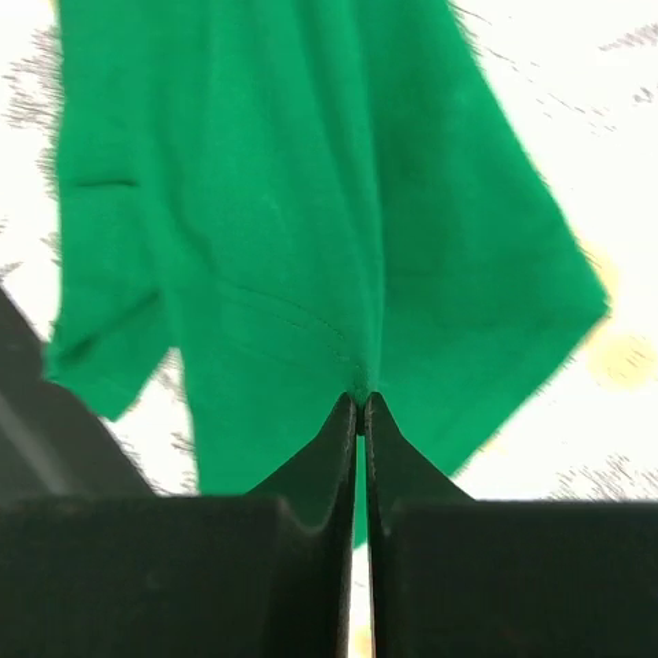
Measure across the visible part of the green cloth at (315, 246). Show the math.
Real size: about 22.4 cm
Edge pixels: (62, 246), (576, 246)
Size in pixels = 576 - 62 = 514 px
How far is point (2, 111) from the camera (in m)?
0.241
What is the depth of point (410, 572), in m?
0.031
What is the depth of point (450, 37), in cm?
18.9
